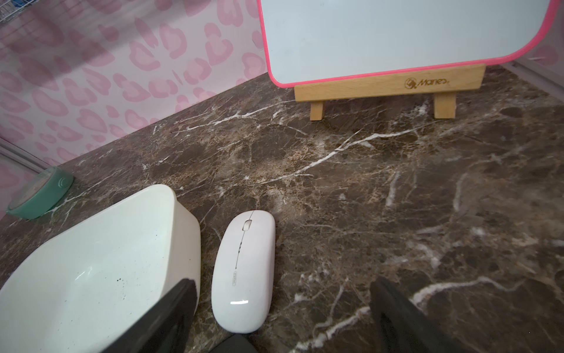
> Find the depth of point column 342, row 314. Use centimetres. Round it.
16 cm
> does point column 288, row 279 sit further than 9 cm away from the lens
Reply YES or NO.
YES
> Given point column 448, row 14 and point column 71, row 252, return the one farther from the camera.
Point column 71, row 252
